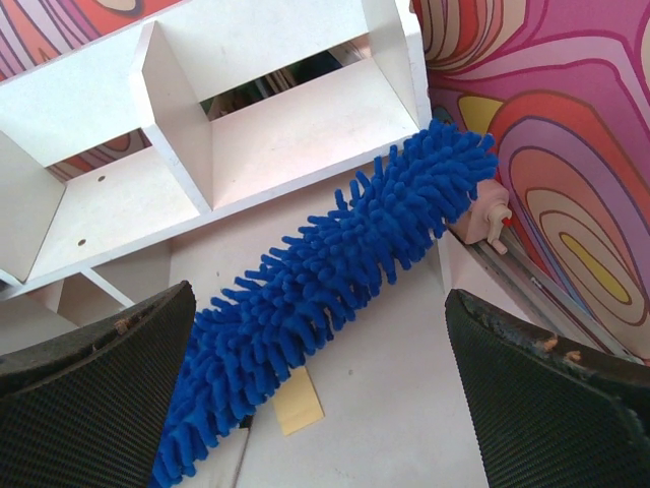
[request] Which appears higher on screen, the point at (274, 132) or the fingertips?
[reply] The point at (274, 132)
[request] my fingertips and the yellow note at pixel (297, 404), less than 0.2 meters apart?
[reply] No
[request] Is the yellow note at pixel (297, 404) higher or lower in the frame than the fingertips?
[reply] Lower
